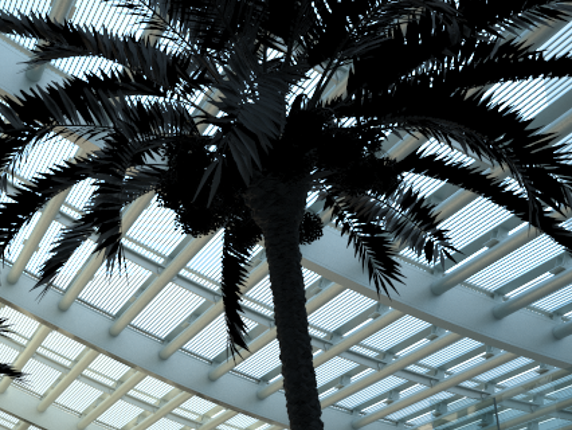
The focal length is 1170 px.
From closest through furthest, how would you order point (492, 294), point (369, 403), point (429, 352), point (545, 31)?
point (545, 31), point (492, 294), point (429, 352), point (369, 403)

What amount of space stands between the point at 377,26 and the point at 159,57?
152cm

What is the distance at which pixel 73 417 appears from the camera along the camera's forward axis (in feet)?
83.3

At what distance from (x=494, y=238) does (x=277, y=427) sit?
29.3ft

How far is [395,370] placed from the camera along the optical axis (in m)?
18.2

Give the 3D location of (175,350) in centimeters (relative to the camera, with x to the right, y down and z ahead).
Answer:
(-186, 225, 1968)

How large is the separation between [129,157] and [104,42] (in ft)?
3.55

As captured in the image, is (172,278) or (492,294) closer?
(492,294)

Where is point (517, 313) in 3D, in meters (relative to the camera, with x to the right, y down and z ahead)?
(3.11, 1.33, 15.96)

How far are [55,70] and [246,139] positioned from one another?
8.47 meters

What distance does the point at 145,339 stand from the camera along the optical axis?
2023 centimetres

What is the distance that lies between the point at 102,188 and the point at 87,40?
1552mm

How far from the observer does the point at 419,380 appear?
18.7 meters

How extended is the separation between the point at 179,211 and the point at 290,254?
859 mm

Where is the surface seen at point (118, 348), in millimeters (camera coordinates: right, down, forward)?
(-2864, 2257, 19967)

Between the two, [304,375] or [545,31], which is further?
[545,31]

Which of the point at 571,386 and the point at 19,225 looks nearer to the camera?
the point at 571,386

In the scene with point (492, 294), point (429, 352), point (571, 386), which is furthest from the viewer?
point (429, 352)

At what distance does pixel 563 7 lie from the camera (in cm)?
892

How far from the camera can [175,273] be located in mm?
17185

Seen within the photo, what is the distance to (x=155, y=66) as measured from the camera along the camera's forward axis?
8.23m

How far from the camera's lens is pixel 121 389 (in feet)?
73.1

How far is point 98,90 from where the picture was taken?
323 inches
